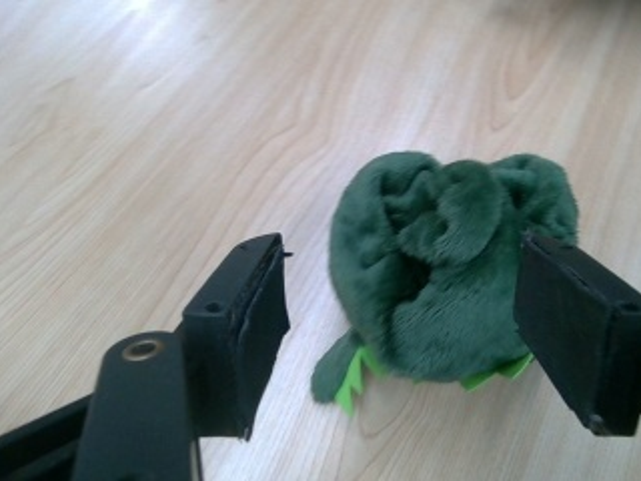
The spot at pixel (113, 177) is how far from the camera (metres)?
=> approximately 0.282 m
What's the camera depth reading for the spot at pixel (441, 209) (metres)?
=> approximately 0.153 m
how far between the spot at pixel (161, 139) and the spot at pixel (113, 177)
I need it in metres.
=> approximately 0.038 m
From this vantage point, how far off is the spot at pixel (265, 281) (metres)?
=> approximately 0.090 m
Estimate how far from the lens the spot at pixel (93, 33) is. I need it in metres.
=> approximately 0.330 m
